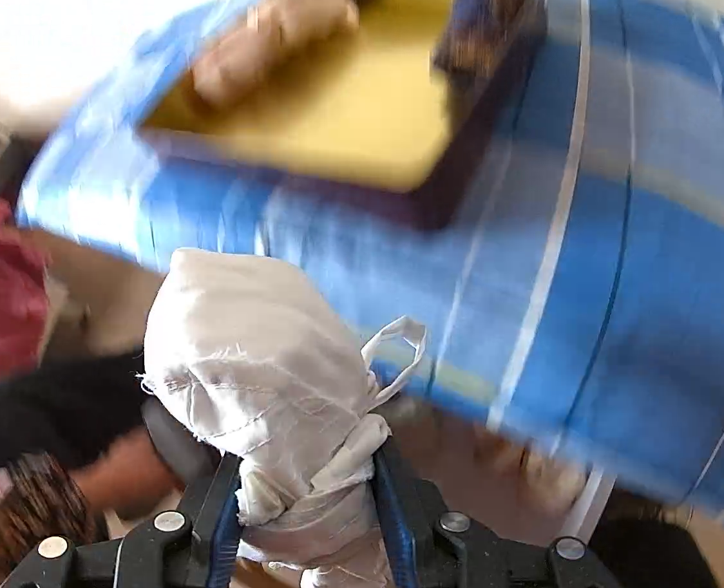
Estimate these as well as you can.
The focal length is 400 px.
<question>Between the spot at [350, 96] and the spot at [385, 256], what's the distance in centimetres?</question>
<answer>14.7</answer>
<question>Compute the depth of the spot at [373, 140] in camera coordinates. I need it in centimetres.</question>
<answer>25.5</answer>
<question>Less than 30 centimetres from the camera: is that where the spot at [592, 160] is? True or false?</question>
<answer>True</answer>
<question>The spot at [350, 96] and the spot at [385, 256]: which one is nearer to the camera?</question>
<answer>spot at [385, 256]</answer>
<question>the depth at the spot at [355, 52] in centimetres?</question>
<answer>30.4</answer>
